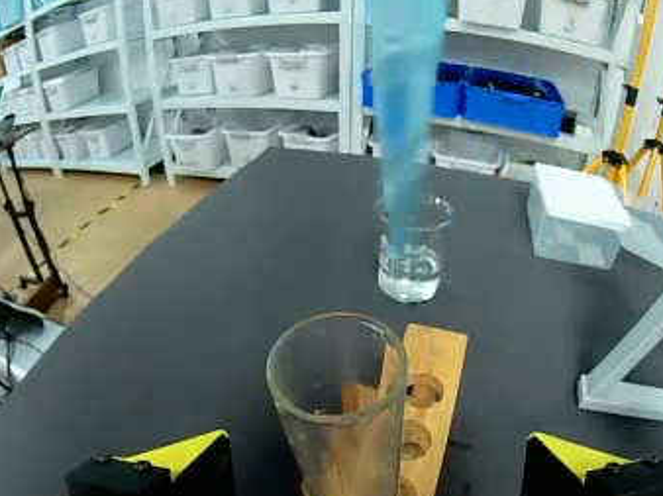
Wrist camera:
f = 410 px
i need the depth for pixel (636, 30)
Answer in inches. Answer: 42.6 inches
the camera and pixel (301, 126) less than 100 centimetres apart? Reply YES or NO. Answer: NO
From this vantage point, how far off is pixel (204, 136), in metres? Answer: 2.114 metres
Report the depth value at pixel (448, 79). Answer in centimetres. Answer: 188.9 centimetres
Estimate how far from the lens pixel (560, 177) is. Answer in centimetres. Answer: 45.1 centimetres
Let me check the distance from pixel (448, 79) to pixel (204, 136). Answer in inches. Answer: 50.6 inches
